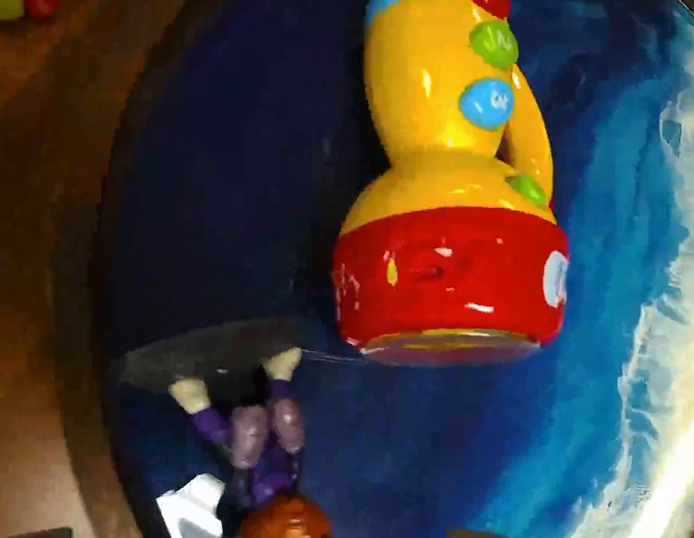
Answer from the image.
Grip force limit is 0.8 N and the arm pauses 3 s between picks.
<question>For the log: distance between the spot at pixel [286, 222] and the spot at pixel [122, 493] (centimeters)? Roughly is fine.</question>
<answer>12 cm</answer>
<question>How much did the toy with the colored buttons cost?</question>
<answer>I can't tell its price from a photo.</answer>
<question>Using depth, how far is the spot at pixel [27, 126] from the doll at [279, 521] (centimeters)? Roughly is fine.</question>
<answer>18 cm</answer>
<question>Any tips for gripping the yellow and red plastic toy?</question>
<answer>Close the gripper around its narrow yellow waist, since the red base is wider and glossy.</answer>
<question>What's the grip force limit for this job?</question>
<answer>0.8 N</answer>
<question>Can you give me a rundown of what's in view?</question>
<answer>A yellow and red plastic toy with green and blue buttons lies on a glossy blue surface with white wave-like patterns. Near it is a small figure with orange-brown hair and purple clothing, next to a dark flat piece and a small white object. Brown wood is visible along the left side.</answer>
